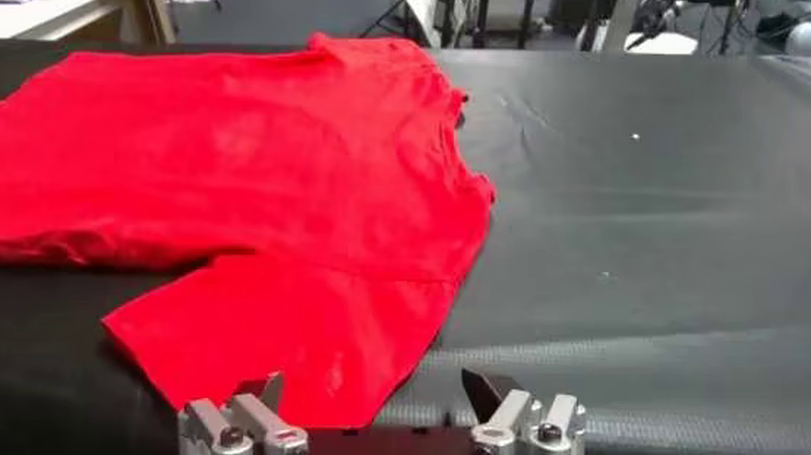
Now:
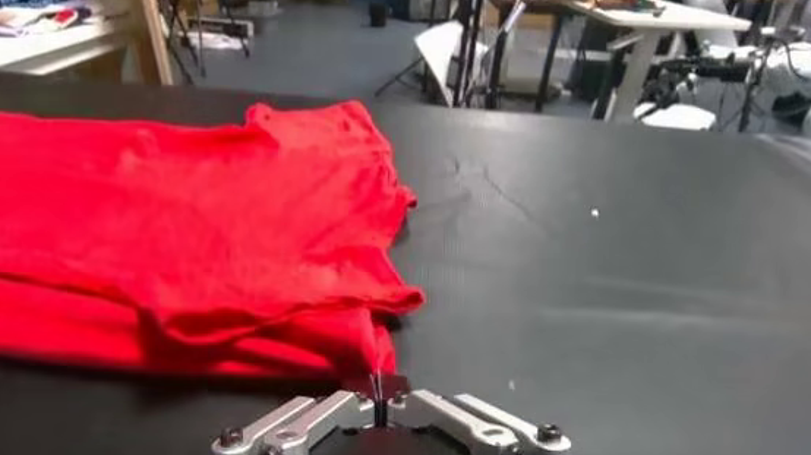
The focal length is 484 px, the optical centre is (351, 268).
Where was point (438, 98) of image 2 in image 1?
[421, 41]
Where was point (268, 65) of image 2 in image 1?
[242, 17]
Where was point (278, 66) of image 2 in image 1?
[253, 18]
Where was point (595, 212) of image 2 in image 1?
[631, 135]
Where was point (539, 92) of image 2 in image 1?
[522, 29]
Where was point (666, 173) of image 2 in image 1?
[687, 97]
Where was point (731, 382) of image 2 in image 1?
[768, 259]
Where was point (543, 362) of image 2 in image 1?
[619, 254]
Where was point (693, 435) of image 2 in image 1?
[745, 297]
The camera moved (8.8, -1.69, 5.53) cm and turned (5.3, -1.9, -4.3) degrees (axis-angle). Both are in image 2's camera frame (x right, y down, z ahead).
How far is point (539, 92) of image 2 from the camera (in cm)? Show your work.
Match in image 1: (522, 29)
Lens distortion: small
Corrected for the turn = (522, 29) rotated by (-5.3, 1.9, 4.3) degrees = (549, 93)
Disparity in x = 549 - 539 = 10 px
Pixels from centre = 549 - 351 = 198 px
Depth = (focal length * move right - pixels from centre * move ahead) / disparity = (484 * 8.8 - 198 * 5.53) / 10 = (4259.2 - 1094.94) / 10 = 3164.26 / 10 = 316.4 cm
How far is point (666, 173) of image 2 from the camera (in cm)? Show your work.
Match in image 1: (687, 97)
Lens distortion: small
Corrected for the turn = (687, 97) rotated by (-5.3, 1.9, 4.3) degrees = (713, 168)
Disparity in x = 713 - 666 = 47 px
Pixels from centre = 713 - 351 = 362 px
Depth = (focal length * move right - pixels from centre * move ahead) / disparity = (484 * 8.8 - 362 * 5.53) / 47 = (4259.2 - 2001.86) / 47 = 2257.34 / 47 = 48.0 cm
